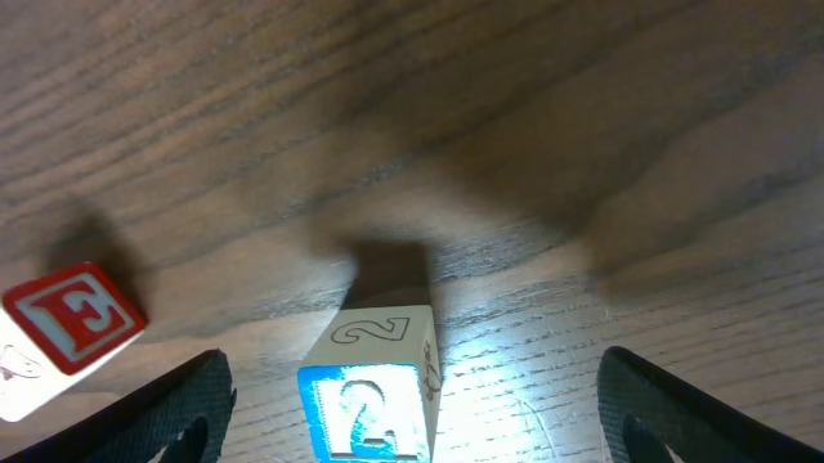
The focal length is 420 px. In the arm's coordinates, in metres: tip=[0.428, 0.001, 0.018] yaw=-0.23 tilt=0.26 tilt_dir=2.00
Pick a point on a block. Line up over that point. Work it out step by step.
Block: at (370, 368)
Going straight down, the gripper lands at: (407, 382)
Error right in the image ~ -0.008 m
Error up in the image ~ 0.004 m
Image right, in the arm's axes = (cos(yaw), sin(yaw)) = (cos(-0.23), sin(-0.23)) = (0.974, -0.228)
Image up, in the arm's axes = (-sin(yaw), cos(yaw)) = (0.228, 0.974)
Move = error right * image right + error up * image up = -0.008 * (0.974, -0.228) + 0.004 * (0.228, 0.974) = (-0.007, 0.006) m
New position = tip + move = (0.428, 0.001) + (-0.007, 0.006) = (0.421, 0.007) m
Length of the move = sqrt((-0.007)**2 + 0.006**2) = 0.009 m
Lined up before moving (within 0.02 m)? 0.009 < 0.02, so yes
